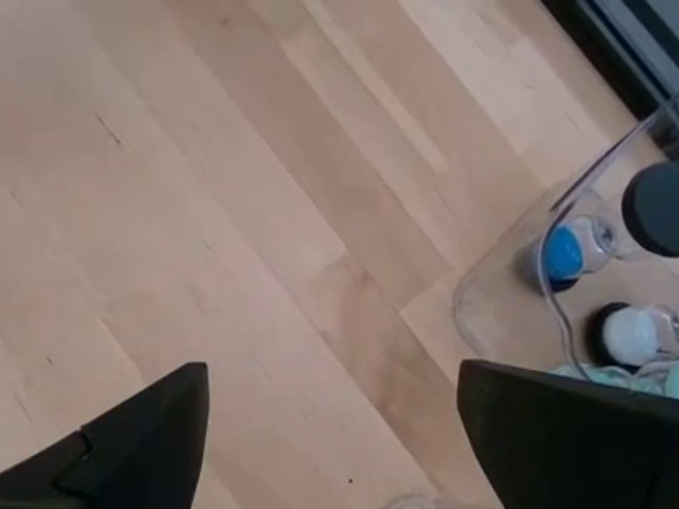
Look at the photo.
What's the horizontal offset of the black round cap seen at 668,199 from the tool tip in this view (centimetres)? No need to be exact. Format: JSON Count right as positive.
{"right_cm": 17}
